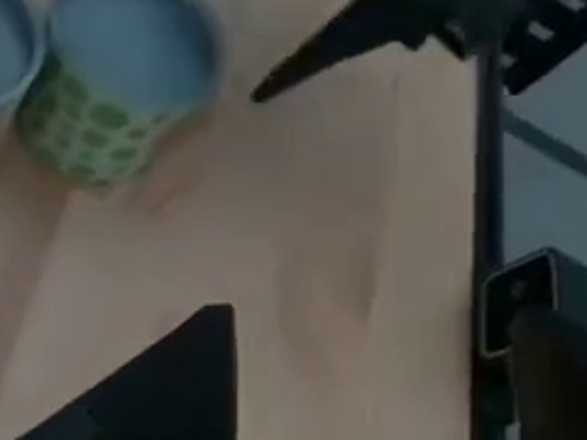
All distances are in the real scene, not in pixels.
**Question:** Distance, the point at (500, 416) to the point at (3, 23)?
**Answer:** 26 cm

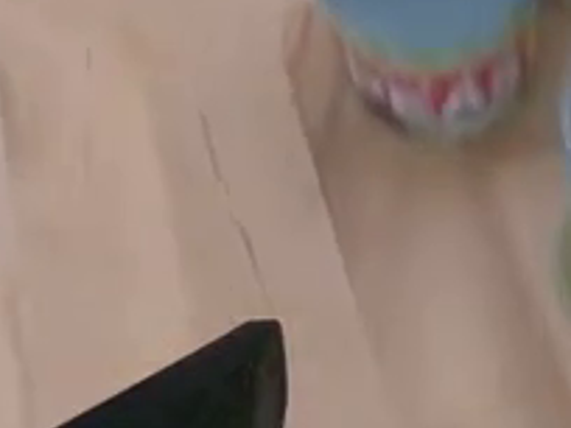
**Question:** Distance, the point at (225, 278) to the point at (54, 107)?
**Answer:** 9 cm

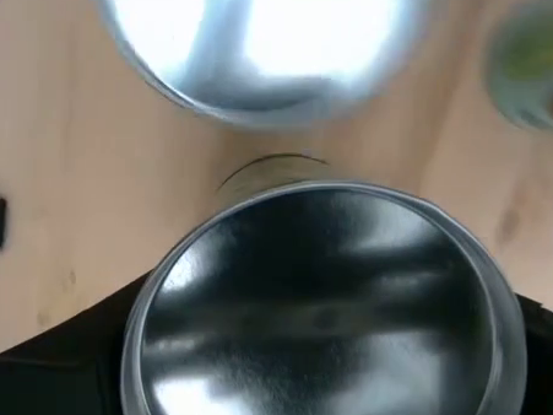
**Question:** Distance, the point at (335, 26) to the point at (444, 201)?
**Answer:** 9 cm

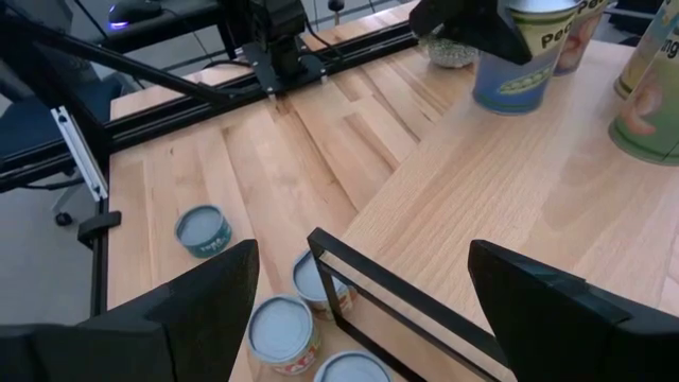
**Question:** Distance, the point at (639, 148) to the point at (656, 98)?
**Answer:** 4 cm

